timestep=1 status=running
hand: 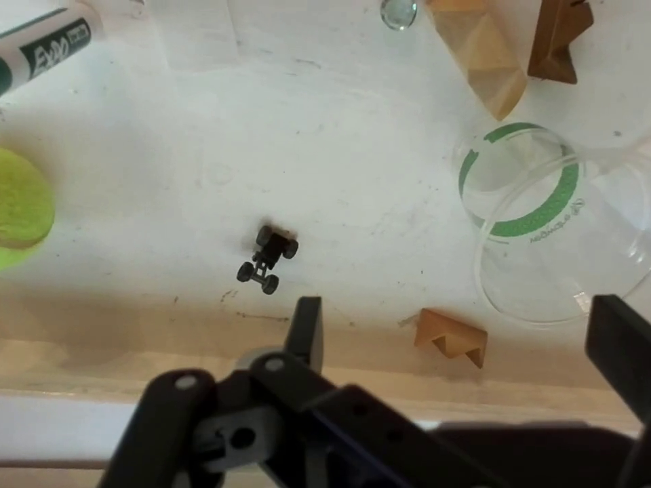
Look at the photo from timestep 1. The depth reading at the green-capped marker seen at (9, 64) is 17.2 centimeters.
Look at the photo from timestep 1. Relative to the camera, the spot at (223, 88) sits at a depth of 27.1 centimeters.
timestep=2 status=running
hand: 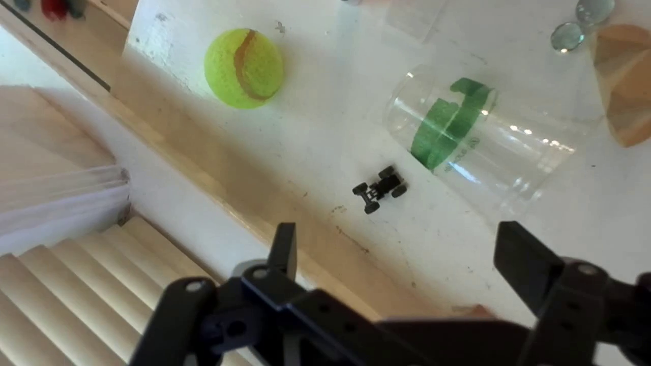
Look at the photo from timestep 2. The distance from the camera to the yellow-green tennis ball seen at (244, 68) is 27.9 centimeters.
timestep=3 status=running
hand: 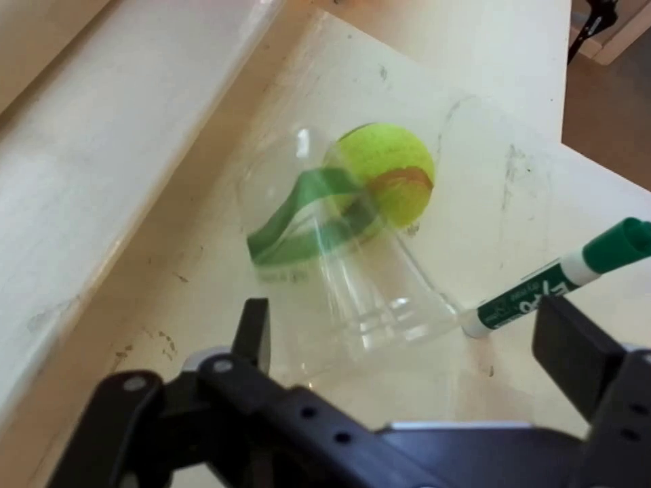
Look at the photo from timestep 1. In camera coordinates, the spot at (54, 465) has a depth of 31.5 centimeters.
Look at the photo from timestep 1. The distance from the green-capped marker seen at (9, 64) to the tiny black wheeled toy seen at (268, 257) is 17.3 centimeters.
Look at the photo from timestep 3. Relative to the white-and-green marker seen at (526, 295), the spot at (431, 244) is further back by 6.2 centimeters.
